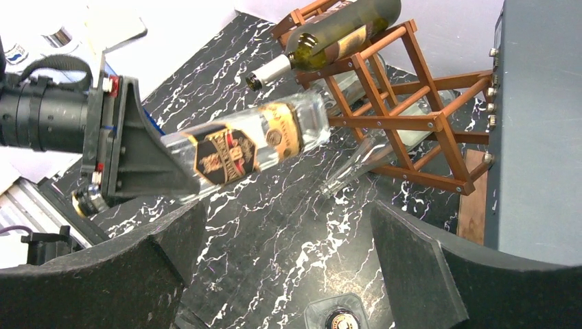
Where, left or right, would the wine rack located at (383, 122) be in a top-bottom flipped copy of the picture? Right.
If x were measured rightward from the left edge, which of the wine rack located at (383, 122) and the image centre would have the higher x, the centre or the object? The object.
